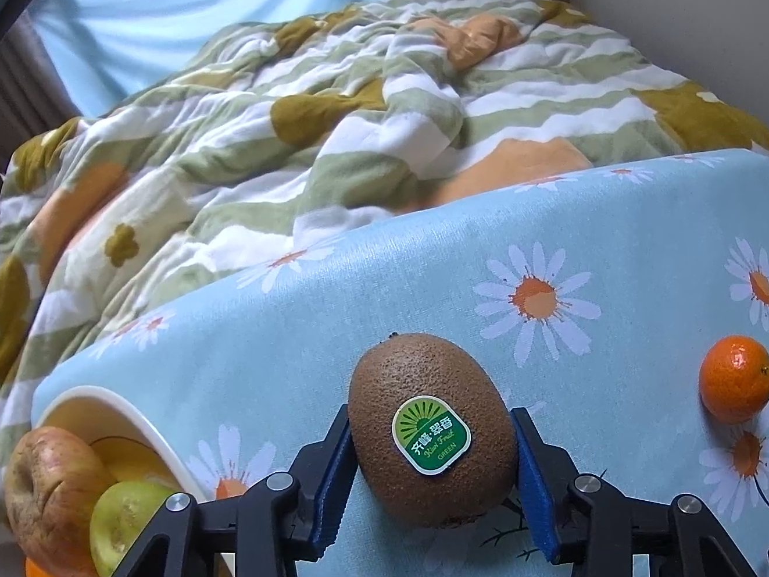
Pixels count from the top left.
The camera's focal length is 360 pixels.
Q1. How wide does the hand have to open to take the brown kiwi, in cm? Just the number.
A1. 4.6

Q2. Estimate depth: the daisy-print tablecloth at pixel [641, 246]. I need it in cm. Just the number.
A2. 15.1

